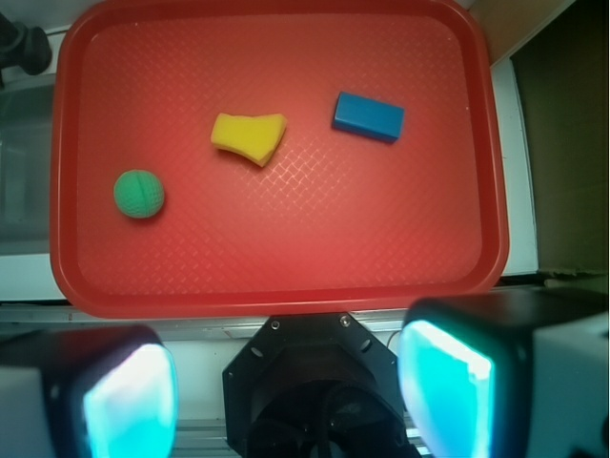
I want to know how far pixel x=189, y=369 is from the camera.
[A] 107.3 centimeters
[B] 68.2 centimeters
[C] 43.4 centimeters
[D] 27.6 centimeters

D

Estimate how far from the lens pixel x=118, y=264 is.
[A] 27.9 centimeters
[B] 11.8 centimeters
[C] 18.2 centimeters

A

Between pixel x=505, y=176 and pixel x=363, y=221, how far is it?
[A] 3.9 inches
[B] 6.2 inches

B

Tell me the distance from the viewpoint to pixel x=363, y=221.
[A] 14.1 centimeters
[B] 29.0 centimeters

B

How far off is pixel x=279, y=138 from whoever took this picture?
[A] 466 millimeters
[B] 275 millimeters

B

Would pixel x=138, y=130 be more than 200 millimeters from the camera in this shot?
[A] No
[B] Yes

B

